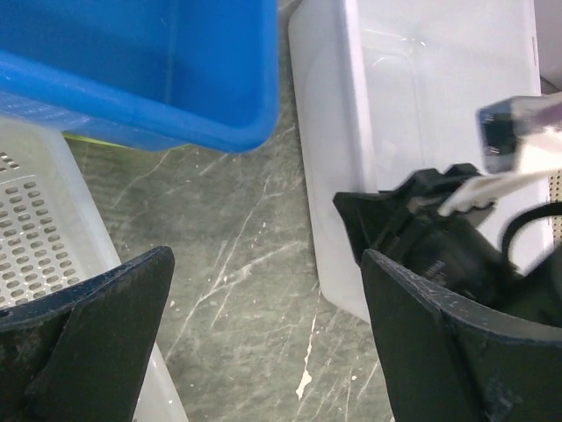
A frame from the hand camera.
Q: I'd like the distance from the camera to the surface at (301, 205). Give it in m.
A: 0.464 meters
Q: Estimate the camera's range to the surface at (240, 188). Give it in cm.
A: 43.0 centimeters
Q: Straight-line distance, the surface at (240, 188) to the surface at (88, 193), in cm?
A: 17.9 centimeters
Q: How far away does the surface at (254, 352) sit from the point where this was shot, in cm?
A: 43.7 centimeters
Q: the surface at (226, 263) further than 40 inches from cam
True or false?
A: false
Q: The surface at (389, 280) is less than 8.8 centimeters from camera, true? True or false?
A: false
